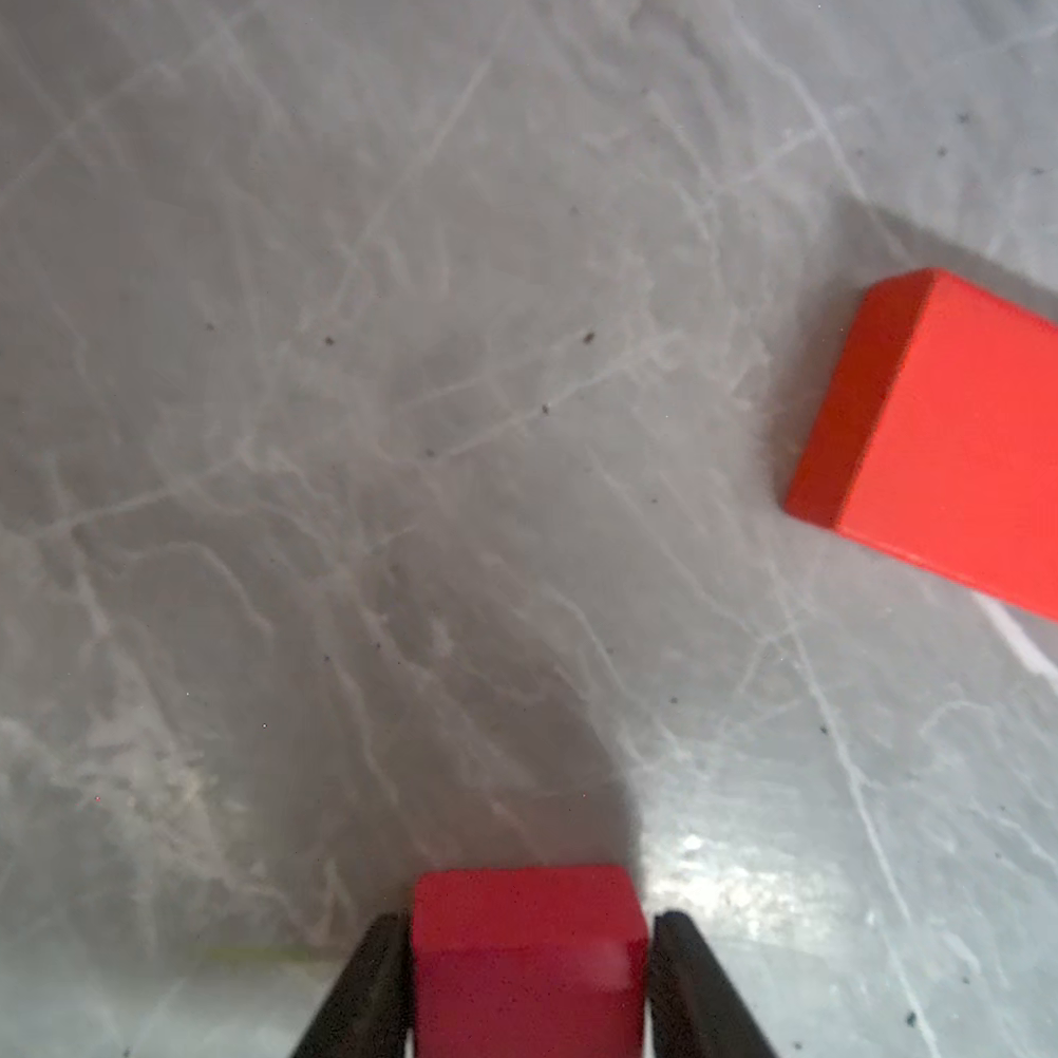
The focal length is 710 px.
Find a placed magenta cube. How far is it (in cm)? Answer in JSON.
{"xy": [527, 943], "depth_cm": 8.6}
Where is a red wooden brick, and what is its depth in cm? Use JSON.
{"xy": [1005, 454], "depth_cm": 8.3}
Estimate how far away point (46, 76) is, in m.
0.080
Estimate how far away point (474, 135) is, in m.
0.085
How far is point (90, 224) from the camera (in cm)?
8.2
